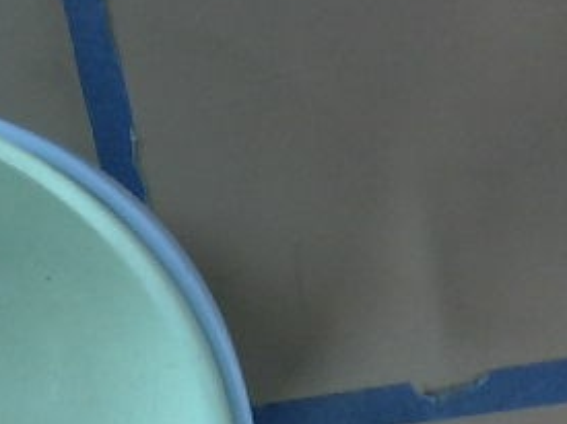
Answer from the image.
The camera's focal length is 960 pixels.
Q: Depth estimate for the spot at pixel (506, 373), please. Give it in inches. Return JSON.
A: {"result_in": 8.5}
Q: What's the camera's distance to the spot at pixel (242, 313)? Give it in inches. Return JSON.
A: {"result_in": 8.6}
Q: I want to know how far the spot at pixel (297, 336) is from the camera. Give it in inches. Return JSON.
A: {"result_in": 8.6}
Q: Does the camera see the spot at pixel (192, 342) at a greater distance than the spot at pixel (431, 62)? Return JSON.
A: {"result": false}
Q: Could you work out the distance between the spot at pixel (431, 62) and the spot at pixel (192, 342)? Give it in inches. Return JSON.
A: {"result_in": 3.5}
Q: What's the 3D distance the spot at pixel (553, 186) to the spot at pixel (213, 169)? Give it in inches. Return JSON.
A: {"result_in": 2.8}
